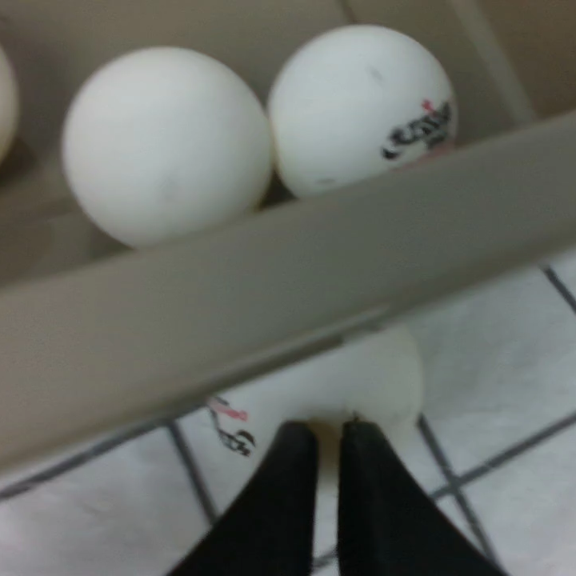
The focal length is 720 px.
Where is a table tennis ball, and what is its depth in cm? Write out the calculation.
Location: (361, 106)
Endpoints: (273, 129), (445, 73)
Span in pixels = √((445 - 273)² + (129 - 73)²) = 181 px
Real span ≈ 3.5 cm
Depth = focal length · real span / span in pixels = 720 · 3.5 / 181 = 13.9 cm
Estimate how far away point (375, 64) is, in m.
0.13
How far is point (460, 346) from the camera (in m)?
0.17
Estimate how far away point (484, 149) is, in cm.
7.5
